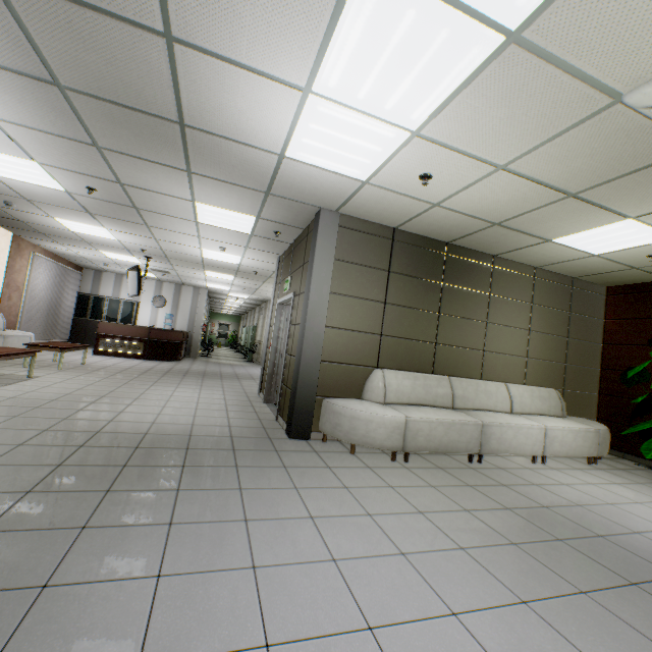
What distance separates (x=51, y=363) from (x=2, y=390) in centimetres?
380

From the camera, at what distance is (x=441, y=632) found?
1.61m

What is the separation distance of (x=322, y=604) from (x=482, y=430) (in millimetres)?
3555

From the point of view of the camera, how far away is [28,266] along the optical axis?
32.6 ft

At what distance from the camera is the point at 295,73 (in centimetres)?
241

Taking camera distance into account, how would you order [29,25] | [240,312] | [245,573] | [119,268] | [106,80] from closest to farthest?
[245,573] < [29,25] < [106,80] < [119,268] < [240,312]

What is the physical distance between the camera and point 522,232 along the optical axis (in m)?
4.67

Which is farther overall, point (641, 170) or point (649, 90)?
point (641, 170)

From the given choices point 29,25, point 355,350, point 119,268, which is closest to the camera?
point 29,25

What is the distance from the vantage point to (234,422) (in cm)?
497

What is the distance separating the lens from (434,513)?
9.34ft

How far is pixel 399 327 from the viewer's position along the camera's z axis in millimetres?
5098

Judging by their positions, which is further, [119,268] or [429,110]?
[119,268]

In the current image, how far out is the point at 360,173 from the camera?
3.66 metres

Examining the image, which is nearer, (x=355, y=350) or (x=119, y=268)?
(x=355, y=350)

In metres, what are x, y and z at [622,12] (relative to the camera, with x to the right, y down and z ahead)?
(1.59, -1.67, 1.74)

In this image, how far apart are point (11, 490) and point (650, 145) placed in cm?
559

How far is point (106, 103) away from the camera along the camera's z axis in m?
3.03

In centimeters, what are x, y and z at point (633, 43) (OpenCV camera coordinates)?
(178, -164, 189)

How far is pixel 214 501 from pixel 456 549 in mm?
1845

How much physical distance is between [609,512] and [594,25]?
420 centimetres

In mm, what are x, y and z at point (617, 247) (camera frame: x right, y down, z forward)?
(4200, -1136, 4691)

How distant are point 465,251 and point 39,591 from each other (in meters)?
6.02
